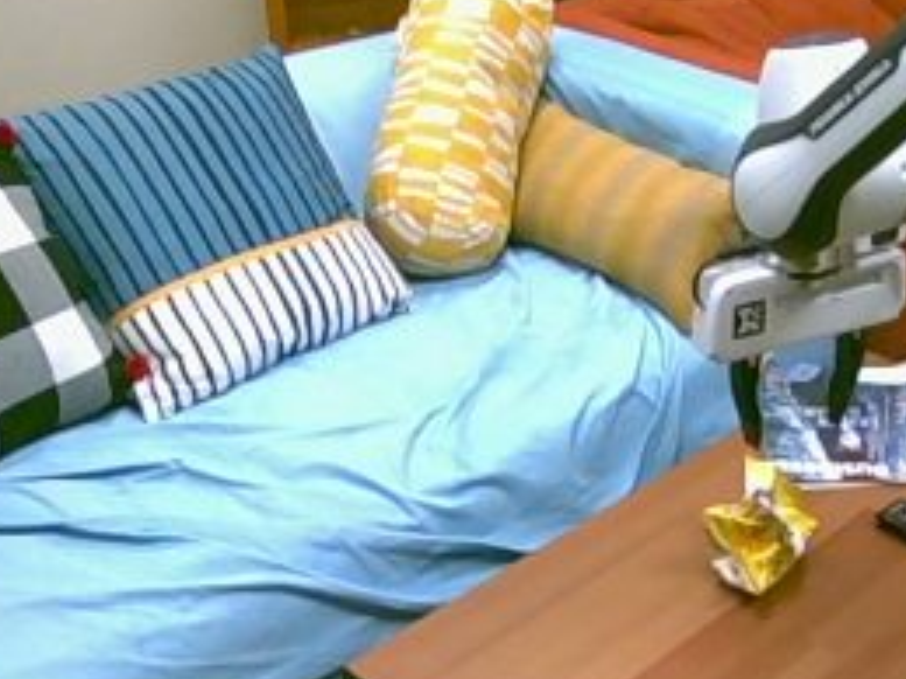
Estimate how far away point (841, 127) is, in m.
0.90
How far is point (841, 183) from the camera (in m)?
0.92
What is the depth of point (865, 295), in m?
1.18
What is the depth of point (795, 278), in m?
1.13
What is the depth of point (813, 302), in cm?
115.6
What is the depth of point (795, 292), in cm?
114.5
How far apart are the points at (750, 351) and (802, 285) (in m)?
0.07
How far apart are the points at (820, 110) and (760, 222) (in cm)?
9.3
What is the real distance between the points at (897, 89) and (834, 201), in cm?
9.6
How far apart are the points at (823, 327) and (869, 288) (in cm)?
5.2
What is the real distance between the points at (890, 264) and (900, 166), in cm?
20.1
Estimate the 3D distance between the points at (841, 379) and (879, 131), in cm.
37.1
